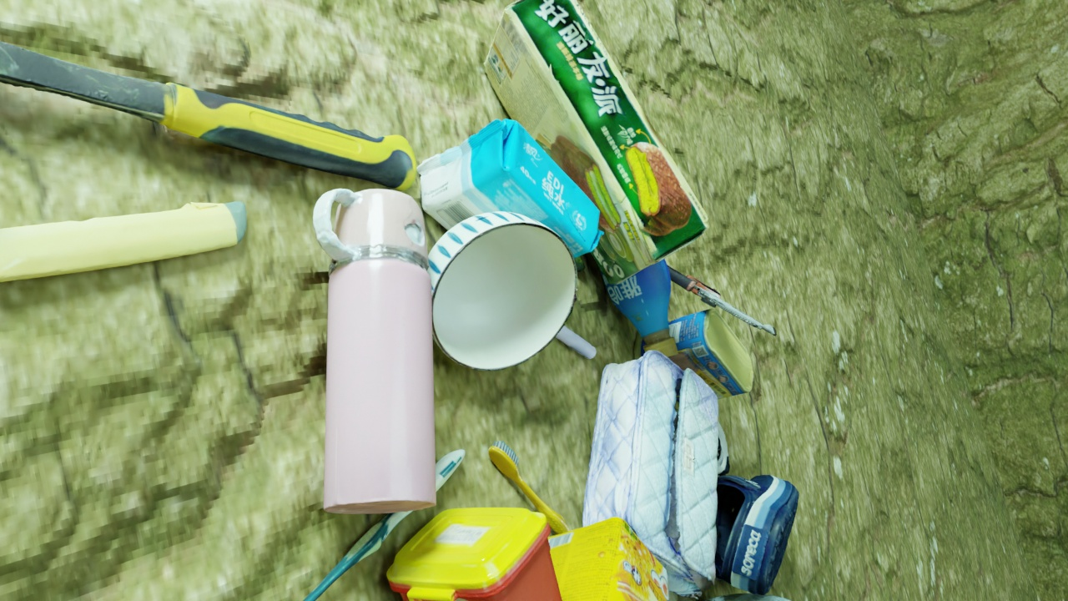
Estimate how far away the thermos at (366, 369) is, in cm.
47.0
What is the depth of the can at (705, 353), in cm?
79.0
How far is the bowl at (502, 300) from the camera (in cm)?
56.2
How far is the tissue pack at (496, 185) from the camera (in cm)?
61.0
